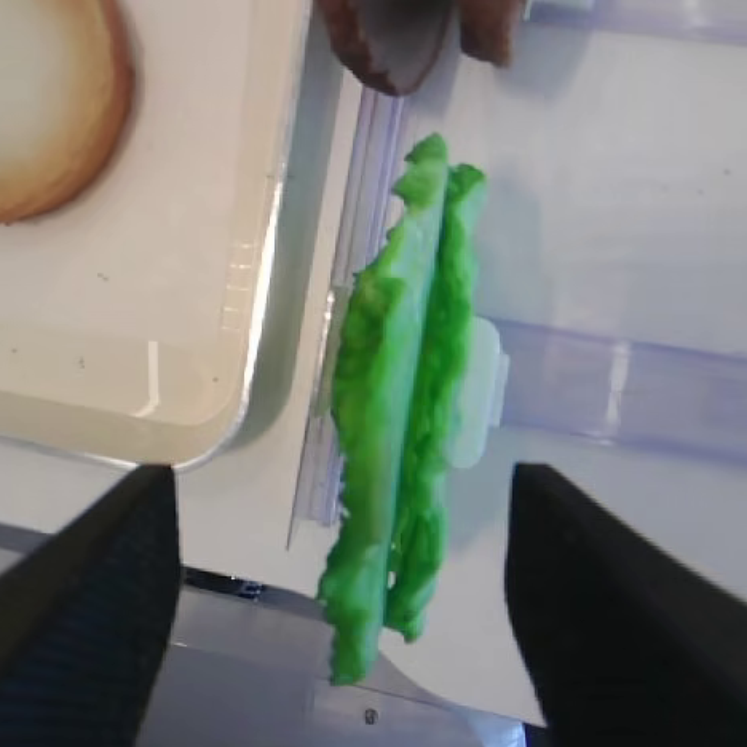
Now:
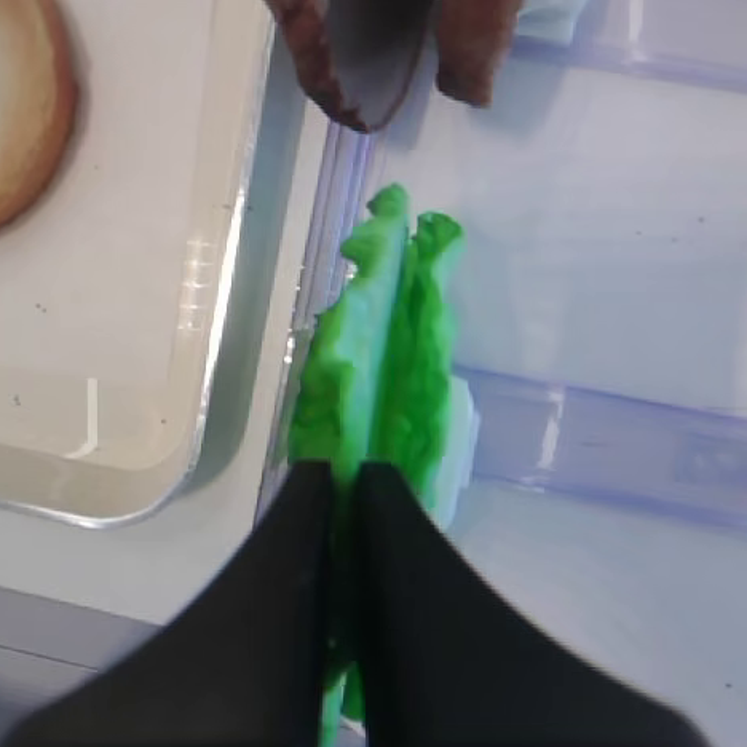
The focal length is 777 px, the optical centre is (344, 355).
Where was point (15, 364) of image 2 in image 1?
[79, 330]
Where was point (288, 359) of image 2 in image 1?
[328, 315]
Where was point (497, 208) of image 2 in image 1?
[525, 168]
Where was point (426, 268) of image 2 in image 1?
[451, 209]
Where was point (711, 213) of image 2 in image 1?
[734, 164]
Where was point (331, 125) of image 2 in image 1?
[364, 93]
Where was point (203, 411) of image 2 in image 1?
[252, 364]
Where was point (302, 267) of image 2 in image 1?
[341, 231]
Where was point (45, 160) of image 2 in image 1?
[104, 139]
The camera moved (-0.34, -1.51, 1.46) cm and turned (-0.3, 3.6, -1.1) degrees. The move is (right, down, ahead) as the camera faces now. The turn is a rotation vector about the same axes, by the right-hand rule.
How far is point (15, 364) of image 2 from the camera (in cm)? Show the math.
Same point in image 1: (79, 330)
Lens distortion: small
Without the rotation = (79, 330) rotated by (0.3, -3.6, 1.1) degrees = (24, 320)
Parallax in y = 320 - 364 = -44 px
Pixels from centre = 320 - 355 = -35 px
Depth = (focal length · move down - pixels from centre · move ahead) / parallax = (777 · (-1.51) - (-35) · 1.46) / (-44) = (-1173.27 - (-51.1)) / (-44) = -1122.17 / (-44) = 25.5 cm
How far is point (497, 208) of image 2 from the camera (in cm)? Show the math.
Same point in image 1: (525, 168)
Lens distortion: small
Without the rotation = (525, 168) rotated by (0.3, -3.6, 1.1) degrees = (478, 169)
Parallax in y = 169 - 208 = -39 px
Pixels from centre = 169 - 355 = -186 px
Depth = (focal length · move down - pixels from centre · move ahead) / parallax = (777 · (-1.51) - (-186) · 1.46) / (-39) = (-1173.27 - (-271.56)) / (-39) = -901.71 / (-39) = 23.1 cm
